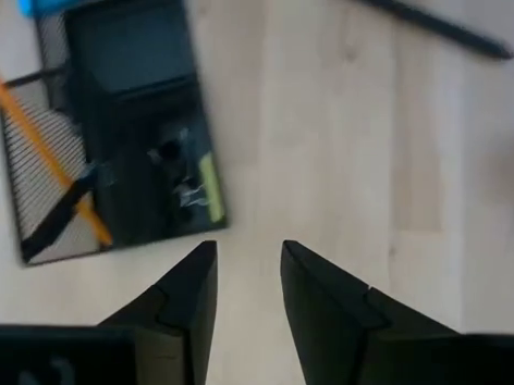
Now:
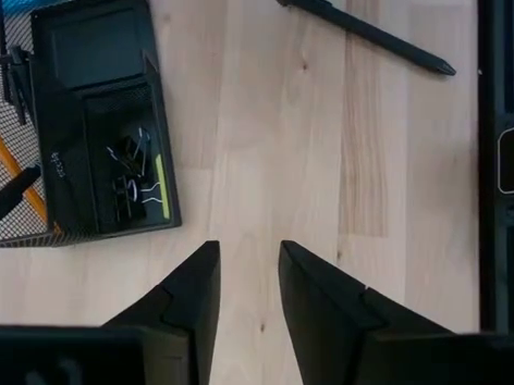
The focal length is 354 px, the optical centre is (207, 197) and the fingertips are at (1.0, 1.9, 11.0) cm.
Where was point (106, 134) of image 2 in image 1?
[147, 137]
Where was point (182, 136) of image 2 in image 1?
[225, 135]
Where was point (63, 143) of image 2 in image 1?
[108, 150]
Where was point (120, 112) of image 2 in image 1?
[160, 114]
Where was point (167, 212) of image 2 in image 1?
[214, 215]
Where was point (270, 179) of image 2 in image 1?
[318, 175]
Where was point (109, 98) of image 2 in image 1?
[150, 101]
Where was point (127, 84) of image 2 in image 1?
[167, 87]
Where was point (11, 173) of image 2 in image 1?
[62, 186]
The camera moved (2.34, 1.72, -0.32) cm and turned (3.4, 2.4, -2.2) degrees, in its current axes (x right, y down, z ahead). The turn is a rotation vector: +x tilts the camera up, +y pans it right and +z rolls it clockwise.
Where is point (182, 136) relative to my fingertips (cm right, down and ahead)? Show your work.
Same point in image 1: (225, 135)
Lens distortion: small
Corrected for the turn = (225, 135) rotated by (-3.4, -2.4, 2.2) degrees = (212, 157)
Disparity in x = 212 - 182 = 30 px
Pixels from centre = 212 - 207 = 5 px
Depth = (focal length * move right - pixels from centre * move ahead) / disparity = (354 * 2.34 - 5 * (-0.32)) / 30 = (828.36 - (-1.6)) / 30 = 829.96 / 30 = 27.7 cm
Right of the camera = (x - centre x) * depth / focal length = (182 - 207) * 27.7 / 354 = -2.0 cm
Down from the camera = (y - centre y) * depth / focal length = (136 - 197) * 27.7 / 354 = -4.8 cm
From the fingertips = (right, down, depth) - fingertips = (-2.0, -4.8, 27.7) - (1.0, 1.9, 11.0) = (-3.0, -6.7, 16.7) cm
Between the fingers? no
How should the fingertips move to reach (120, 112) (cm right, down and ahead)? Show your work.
Same point in image 1: (160, 114)
Lens distortion: small
Corrected for the turn = (160, 114) rotated by (-3.4, -2.4, 2.2) degrees = (148, 133)
Disparity in x = 148 - 120 = 28 px
Pixels from centre = 148 - 207 = -59 px
Depth = (focal length * move right - pixels from centre * move ahead) / disparity = (354 * 2.34 - (-59) * (-0.32)) / 28 = (828.36 - 18.88) / 28 = 809.48 / 28 = 28.9 cm
Right of the camera = (x - centre x) * depth / focal length = (120 - 207) * 28.9 / 354 = -7.1 cm
Down from the camera = (y - centre y) * depth / focal length = (112 - 197) * 28.9 / 354 = -6.9 cm
From the fingertips = (right, down, depth) - fingertips = (-7.1, -6.9, 28.9) - (1.0, 1.9, 11.0) = (-8.1, -8.8, 17.9) cm
Between the fingers? no
